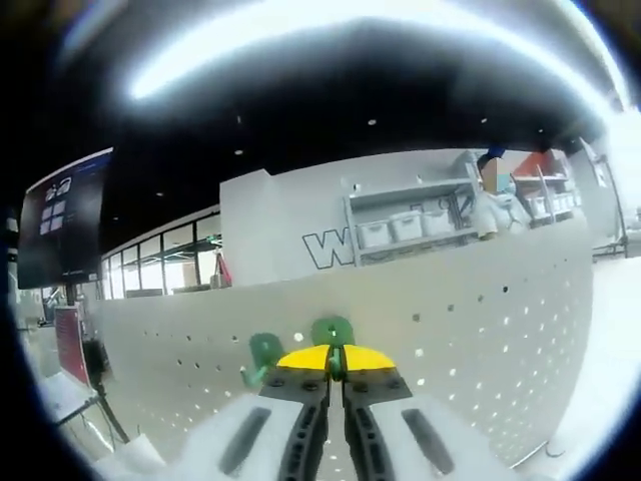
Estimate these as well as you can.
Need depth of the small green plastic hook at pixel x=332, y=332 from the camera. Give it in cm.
Approx. 12.1 cm
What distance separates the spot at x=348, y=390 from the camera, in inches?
Approx. 2.7 in
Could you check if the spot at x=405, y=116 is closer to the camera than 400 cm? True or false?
True
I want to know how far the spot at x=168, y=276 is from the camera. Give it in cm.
Approx. 338.9 cm
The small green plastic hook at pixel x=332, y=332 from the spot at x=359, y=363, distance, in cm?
Approx. 3.4 cm
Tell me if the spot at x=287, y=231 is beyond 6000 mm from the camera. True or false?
False
